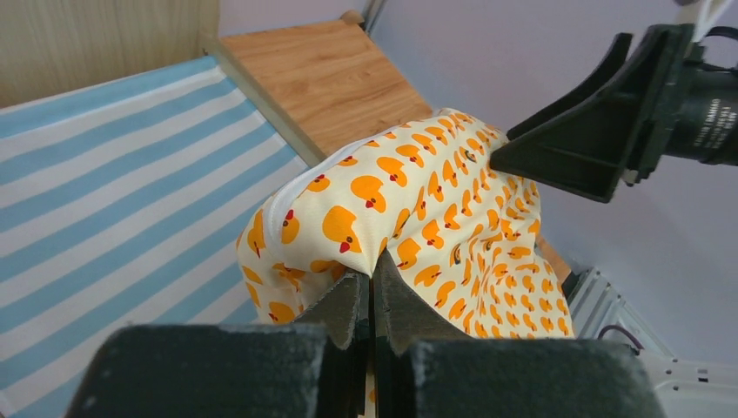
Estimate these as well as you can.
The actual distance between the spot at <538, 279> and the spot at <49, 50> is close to 19.3 in.
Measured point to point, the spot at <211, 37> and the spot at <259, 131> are 5.5 in apart.
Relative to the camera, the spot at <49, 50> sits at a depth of 14.0 in.
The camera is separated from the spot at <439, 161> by 7.2 in.
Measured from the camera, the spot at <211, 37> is 18.5 in away.
